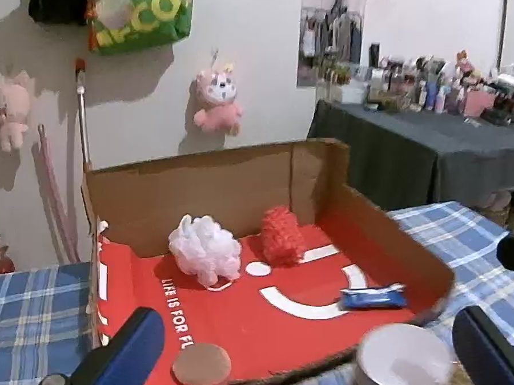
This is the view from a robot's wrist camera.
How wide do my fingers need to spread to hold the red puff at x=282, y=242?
0.054 meters
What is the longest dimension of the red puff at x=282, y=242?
0.081 meters
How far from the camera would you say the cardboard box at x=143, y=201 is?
0.414 meters
